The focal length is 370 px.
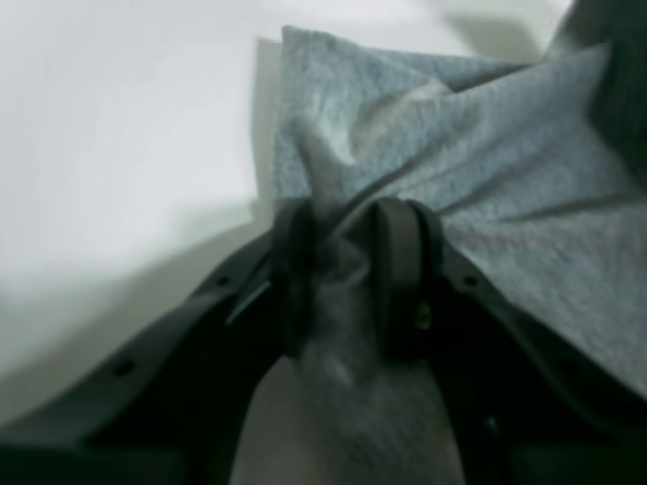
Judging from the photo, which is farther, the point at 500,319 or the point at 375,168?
the point at 375,168

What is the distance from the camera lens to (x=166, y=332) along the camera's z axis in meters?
0.068

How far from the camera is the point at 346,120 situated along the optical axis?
113 millimetres

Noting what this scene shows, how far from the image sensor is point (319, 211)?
108 mm

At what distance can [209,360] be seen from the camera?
0.072 metres

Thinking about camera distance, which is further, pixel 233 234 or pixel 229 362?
pixel 233 234

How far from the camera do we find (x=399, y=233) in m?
0.084

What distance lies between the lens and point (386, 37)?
143 mm

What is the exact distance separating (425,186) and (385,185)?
1.3 cm

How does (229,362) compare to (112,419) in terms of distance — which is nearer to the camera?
(112,419)

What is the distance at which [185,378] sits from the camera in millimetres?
65

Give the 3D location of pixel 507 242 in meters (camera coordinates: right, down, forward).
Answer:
(0.058, 0.000, 0.111)

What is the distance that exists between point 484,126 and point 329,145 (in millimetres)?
51

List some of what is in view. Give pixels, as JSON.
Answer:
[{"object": "T-shirt", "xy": [554, 222]}]

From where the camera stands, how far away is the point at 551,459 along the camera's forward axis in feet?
0.135

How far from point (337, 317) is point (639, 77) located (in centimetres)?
14.4

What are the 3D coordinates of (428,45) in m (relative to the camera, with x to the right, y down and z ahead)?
(0.043, -0.081, 0.148)
